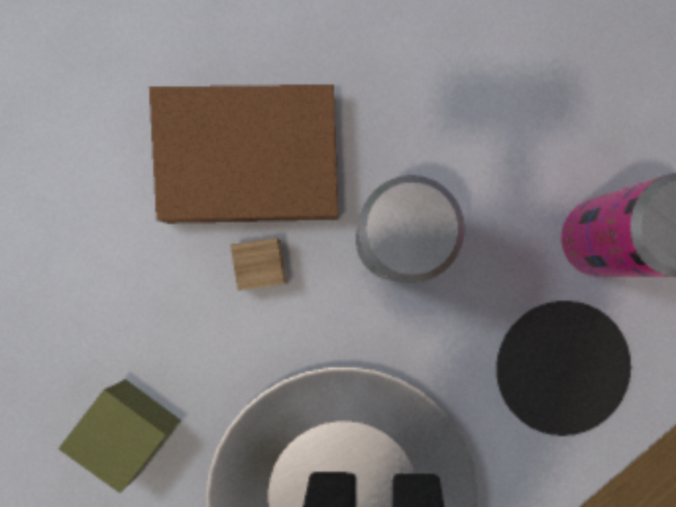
Question: I'm wondering how far the plate @ [333, 437] is from the can @ [409, 230]. Measure in cm.
Answer: 19 centimetres

Question: Check: the spot at [238, 344] nearer than 30 centimetres to camera?
Answer: no

Question: The plate @ [333, 437]: more than 35 centimetres from the lens or not?
Answer: yes

Question: In this picture, how far from the camera is the box @ [244, 154], in cm?
Answer: 48 centimetres

Question: Which is closer: the spot at [258, 126], the can @ [409, 230]?
Answer: the can @ [409, 230]

Question: Tell me how far into the scene the spot at [270, 24] sits, measured from the camera. Measure in cm.
Answer: 51 centimetres

Question: Which would the camera see as farther away: the spot at [390, 268] or the cube @ [258, 264]?
Answer: the cube @ [258, 264]

